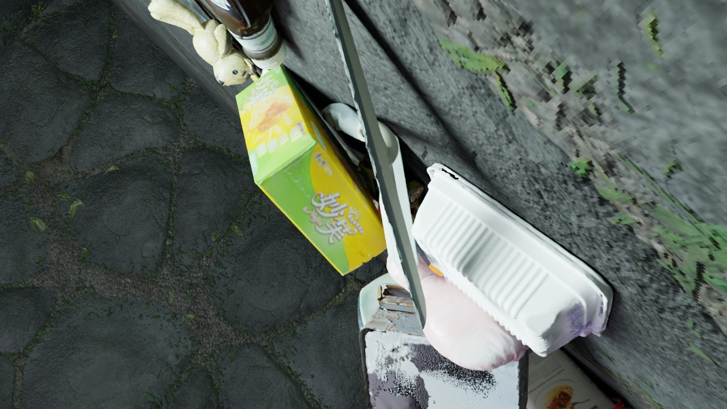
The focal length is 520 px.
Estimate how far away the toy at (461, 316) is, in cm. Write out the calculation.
Edges: (387, 259), (507, 363)
True size: about 15.8 cm
Apparent size = sqrt((507 - 387)^2 + (363 - 259)^2) = 159 px
Distance from the camera = focal length * true size / apparent size = 520 * 15.8 / 159 = 51.7 cm
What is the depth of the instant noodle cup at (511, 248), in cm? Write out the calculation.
Edges: (419, 206), (600, 335)
True size: about 18.5 cm
Apparent size = sqrt((600 - 419)^2 + (335 - 206)^2) = 222 px
Distance from the camera = focal length * true size / apparent size = 520 * 18.5 / 222 = 43.3 cm
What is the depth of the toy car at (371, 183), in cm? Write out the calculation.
Edges: (359, 162), (423, 197)
True size: about 8.4 cm
Apparent size = sqrt((423 - 359)^2 + (197 - 162)^2) = 73 px
Distance from the camera = focal length * true size / apparent size = 520 * 8.4 / 73 = 59.8 cm
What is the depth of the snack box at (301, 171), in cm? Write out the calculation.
Edges: (247, 87), (361, 265)
True size: about 23.6 cm
Apparent size = sqrt((361 - 247)^2 + (265 - 87)^2) = 211 px
Distance from the camera = focal length * true size / apparent size = 520 * 23.6 / 211 = 58.2 cm
